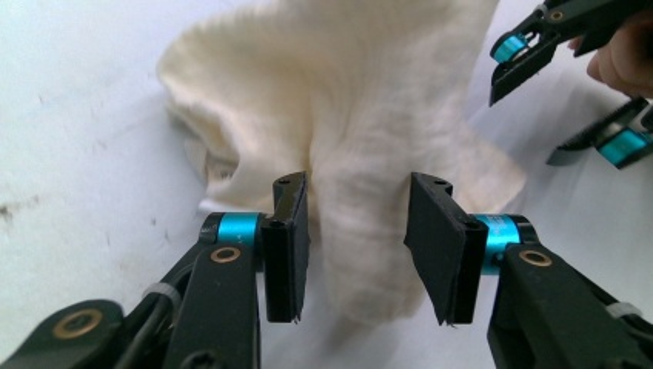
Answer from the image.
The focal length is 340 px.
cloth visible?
yes

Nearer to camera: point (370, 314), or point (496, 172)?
point (370, 314)

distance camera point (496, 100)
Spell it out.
eighteen centimetres

